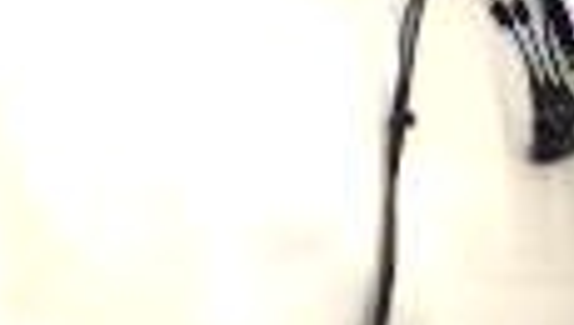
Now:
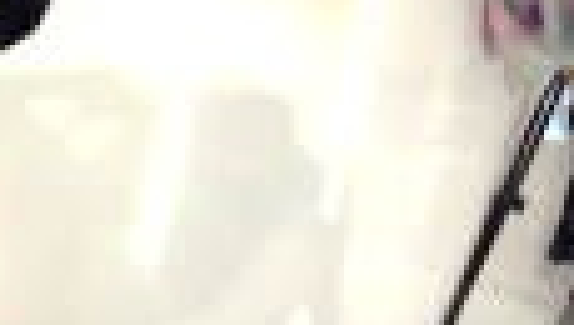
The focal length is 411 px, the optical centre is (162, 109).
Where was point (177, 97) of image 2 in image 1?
out of view
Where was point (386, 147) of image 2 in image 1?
[165, 32]
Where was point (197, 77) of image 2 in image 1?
[3, 8]
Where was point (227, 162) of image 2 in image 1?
[24, 45]
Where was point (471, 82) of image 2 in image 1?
out of view
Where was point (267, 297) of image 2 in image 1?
[69, 128]
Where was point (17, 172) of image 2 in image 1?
out of view
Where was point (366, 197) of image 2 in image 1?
[151, 65]
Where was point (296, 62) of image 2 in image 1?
out of view
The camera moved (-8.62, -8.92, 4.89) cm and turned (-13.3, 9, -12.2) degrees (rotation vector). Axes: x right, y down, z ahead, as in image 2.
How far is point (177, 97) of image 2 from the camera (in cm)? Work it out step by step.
Match in image 1: out of view, so can't triangulate
Estimated depth ≈ 8.8 cm
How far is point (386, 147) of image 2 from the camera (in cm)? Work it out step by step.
Match in image 1: (165, 32)
Lens distortion: too large to triangulate
Estimated depth ≈ 11.9 cm
